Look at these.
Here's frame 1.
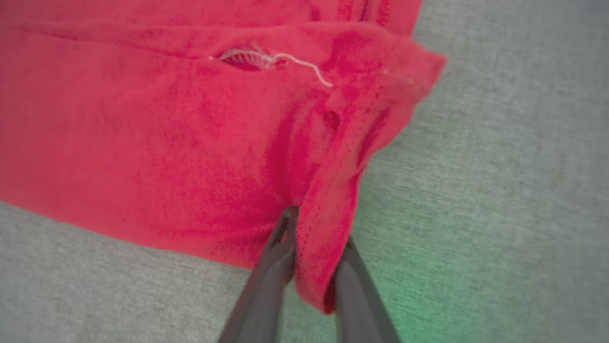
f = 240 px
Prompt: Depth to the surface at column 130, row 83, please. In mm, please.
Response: That's 96 millimeters.

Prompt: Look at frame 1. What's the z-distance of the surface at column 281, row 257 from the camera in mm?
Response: The surface at column 281, row 257 sits about 69 millimeters away.

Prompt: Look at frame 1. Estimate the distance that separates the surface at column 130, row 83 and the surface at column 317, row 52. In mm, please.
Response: Looks like 79 millimeters.

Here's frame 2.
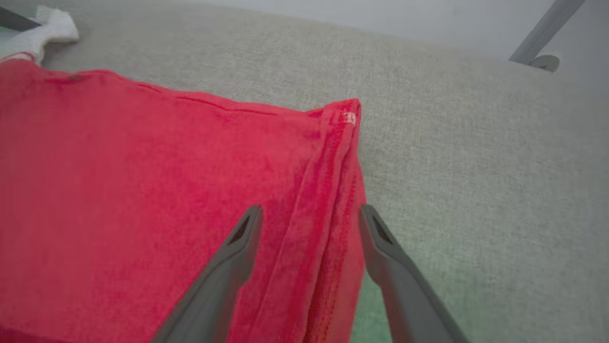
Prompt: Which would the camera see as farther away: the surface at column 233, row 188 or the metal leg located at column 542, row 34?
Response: Looks like the metal leg located at column 542, row 34.

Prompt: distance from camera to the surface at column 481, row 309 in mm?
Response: It's roughly 112 millimeters from the lens.

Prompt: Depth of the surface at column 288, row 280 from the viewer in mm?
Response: Looks like 108 millimeters.

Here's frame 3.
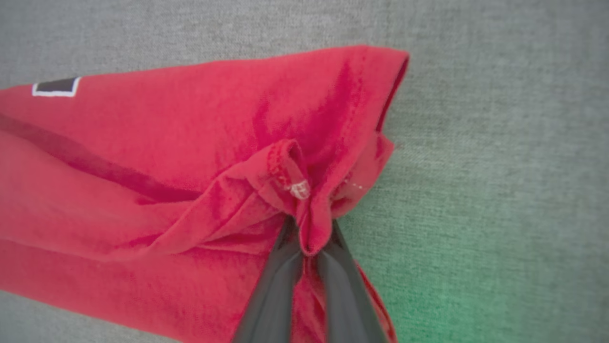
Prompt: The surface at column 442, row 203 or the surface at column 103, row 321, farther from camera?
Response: the surface at column 103, row 321

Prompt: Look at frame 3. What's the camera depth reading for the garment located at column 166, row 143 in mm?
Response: About 103 millimeters.

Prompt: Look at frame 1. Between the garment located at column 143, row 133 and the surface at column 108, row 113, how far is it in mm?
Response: roughly 19 millimeters

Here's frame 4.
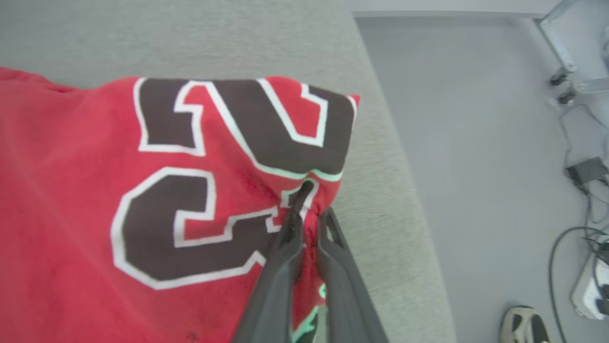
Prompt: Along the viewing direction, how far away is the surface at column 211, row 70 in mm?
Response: Its depth is about 182 millimeters.

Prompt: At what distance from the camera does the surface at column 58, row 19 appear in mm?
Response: About 184 millimeters from the camera.

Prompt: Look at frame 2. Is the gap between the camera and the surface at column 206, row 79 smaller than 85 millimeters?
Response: No

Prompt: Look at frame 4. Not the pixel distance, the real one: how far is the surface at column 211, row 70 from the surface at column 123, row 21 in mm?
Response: It comes to 95 millimeters.

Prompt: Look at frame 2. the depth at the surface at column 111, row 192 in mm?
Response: Somewhere near 126 millimeters.

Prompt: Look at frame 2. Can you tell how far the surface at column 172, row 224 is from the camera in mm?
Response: About 121 millimeters from the camera.

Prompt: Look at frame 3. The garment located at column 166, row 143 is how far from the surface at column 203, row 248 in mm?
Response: Around 49 millimeters.

